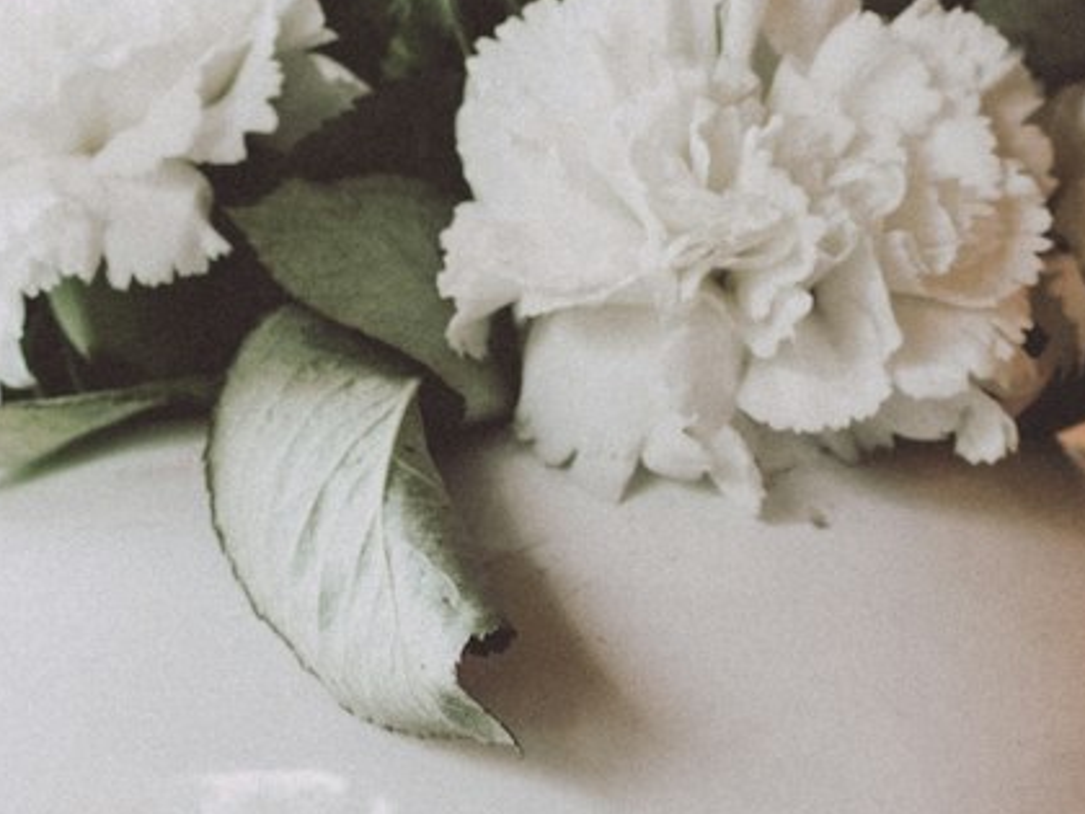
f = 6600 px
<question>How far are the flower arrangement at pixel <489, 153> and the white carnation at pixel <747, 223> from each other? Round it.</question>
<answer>Approx. 0.03 m.</answer>
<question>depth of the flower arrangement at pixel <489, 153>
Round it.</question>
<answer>Approx. 0.70 m.</answer>
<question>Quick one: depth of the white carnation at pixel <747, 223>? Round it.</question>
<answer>Approx. 0.69 m.</answer>
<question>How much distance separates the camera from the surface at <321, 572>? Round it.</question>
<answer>Approx. 0.69 m.</answer>
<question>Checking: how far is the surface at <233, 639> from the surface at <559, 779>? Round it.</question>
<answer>Approx. 0.04 m.</answer>
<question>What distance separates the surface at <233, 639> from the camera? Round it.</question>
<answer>Approx. 0.70 m.</answer>
